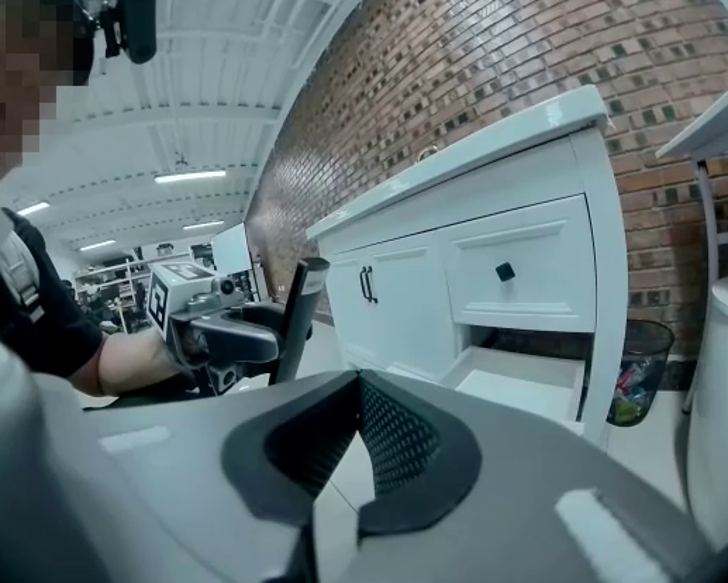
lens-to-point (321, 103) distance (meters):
1.43
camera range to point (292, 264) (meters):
2.83
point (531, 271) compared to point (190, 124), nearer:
point (531, 271)
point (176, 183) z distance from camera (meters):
3.02
